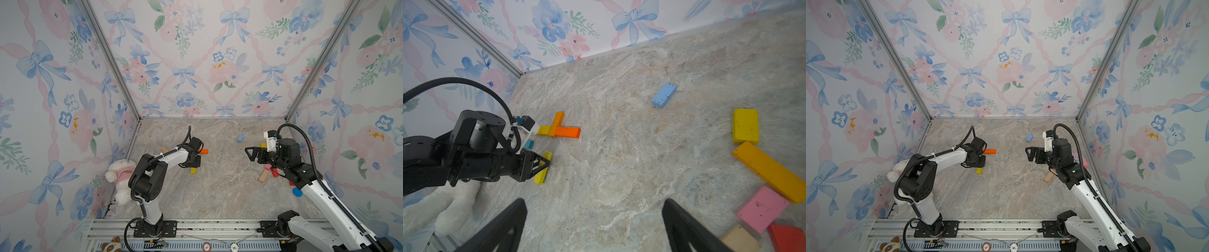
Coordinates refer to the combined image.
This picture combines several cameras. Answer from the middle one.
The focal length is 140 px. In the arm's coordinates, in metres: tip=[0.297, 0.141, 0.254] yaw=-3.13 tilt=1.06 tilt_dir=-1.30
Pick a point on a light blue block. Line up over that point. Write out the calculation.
Light blue block: at (664, 94)
Going straight down, the gripper lands at: (647, 213)
Offset right in the image ≈ 0.087 m
Offset up in the image ≈ 0.244 m
Image right, in the arm's axes = (cos(yaw), sin(yaw)) = (cos(-3.13), sin(-3.13)) = (-1.000, -0.012)
Image up, in the arm's axes = (-sin(yaw), cos(yaw)) = (0.012, -1.000)
Move = offset right · image right + offset up · image up = 0.087 · (-1.000, -0.012) + 0.244 · (0.012, -1.000) = (-0.084, -0.245) m
New position = tip + move = (0.297, 0.141) + (-0.084, -0.245) = (0.213, -0.104) m
Length of the move = √((-0.084)² + (-0.245)²) = 0.259 m
Already lined up (within 0.02 m)? 0.259 ≥ 0.02, so no
